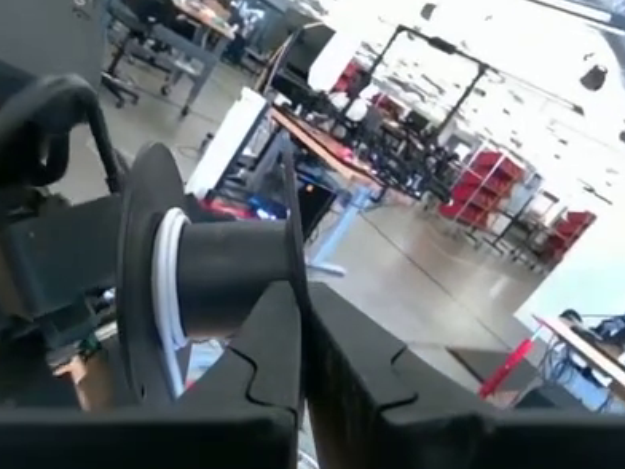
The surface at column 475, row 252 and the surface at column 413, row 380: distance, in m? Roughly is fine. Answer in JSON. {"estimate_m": 6.2}
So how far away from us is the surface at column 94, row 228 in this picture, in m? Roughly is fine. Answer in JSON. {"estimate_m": 0.2}
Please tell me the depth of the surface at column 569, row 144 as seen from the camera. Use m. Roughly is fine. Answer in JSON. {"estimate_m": 5.5}
